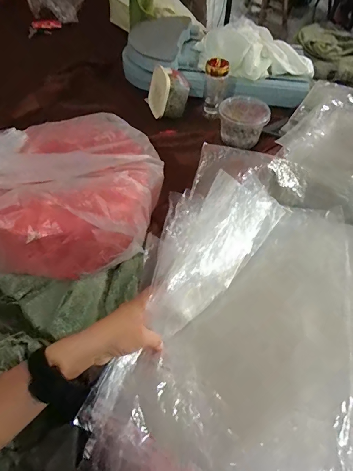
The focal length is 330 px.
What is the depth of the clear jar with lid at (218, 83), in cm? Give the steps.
Opposite edges: (216, 57), (214, 116)
Actual span: about 14.8 cm
Span in pixels = sqrt((216 - 214)^2 + (116 - 57)^2) = 59 px
Depth = focal length * actual span / span in pixels = 330 * 14.8 / 59 = 82.8 cm
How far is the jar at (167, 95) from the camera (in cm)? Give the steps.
Opposite edges: (170, 68), (156, 119)
Actual span: about 13.4 cm
Span in pixels = sqrt((170 - 156)^2 + (119 - 68)^2) = 53 px
Depth = focal length * actual span / span in pixels = 330 * 13.4 / 53 = 83.4 cm
